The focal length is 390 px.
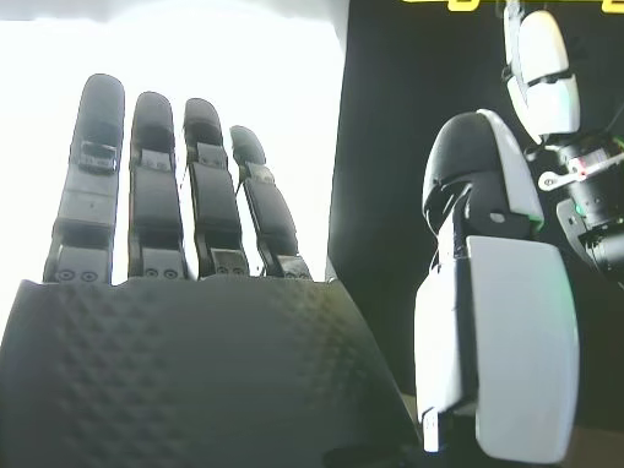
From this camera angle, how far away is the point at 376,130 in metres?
0.661

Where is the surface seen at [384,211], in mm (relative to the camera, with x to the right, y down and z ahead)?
(131, -41, 718)

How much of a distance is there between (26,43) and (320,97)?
39.2cm

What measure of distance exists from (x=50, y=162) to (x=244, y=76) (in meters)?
0.247

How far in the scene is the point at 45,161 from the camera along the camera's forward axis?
34.9 centimetres

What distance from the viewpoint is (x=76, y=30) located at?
339 mm

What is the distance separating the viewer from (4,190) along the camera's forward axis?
33.1cm

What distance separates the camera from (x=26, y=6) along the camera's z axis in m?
0.305

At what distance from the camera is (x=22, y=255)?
1.166ft

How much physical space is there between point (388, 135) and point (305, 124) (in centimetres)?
14.8

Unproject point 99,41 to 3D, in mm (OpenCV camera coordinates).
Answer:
(-200, -183, 356)

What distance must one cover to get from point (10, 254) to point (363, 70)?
54.0 cm

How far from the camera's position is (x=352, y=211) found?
0.736 meters

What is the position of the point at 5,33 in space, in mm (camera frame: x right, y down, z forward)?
(-249, -163, 299)

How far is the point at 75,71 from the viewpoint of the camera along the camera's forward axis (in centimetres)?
34.7

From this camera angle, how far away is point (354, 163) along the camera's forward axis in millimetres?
694

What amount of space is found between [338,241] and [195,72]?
431 mm

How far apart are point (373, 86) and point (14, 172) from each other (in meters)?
0.508
